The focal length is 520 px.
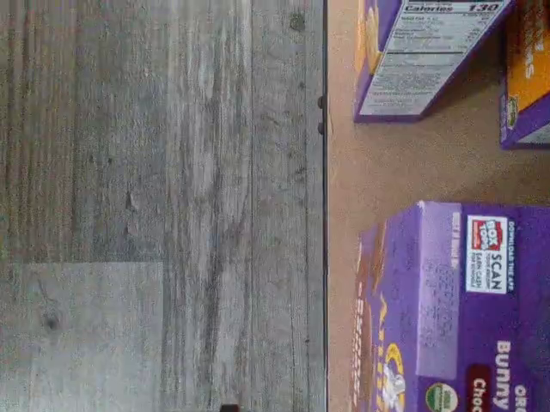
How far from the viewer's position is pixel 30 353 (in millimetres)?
442

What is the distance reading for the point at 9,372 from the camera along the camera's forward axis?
44.1 cm

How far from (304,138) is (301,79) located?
0.173 ft

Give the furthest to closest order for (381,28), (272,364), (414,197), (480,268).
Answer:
(272,364) → (414,197) → (381,28) → (480,268)

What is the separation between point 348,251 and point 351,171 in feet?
0.193

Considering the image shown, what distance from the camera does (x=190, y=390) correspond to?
0.434m

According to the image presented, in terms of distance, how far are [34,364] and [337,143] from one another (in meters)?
0.313

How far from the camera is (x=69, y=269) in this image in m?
0.447

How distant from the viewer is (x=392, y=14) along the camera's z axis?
214 mm

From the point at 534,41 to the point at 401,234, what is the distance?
18.9cm

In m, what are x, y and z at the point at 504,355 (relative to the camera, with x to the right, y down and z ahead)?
(0.069, 0.044, 0.164)

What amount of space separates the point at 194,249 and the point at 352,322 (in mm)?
155

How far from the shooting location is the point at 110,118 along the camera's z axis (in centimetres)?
45.7

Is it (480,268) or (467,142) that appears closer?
(480,268)

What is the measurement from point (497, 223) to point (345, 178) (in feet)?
0.692

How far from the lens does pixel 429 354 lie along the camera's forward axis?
0.167m

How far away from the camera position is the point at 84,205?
451mm

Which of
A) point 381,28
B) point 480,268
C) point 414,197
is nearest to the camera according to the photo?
point 480,268

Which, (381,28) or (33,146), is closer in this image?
(381,28)

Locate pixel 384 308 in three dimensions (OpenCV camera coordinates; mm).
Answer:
(44, 40, 223)

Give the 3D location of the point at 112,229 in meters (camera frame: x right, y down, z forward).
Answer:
(-0.147, 0.012, 0.449)

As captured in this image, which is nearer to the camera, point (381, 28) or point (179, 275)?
point (381, 28)

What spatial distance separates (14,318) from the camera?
1.460 ft
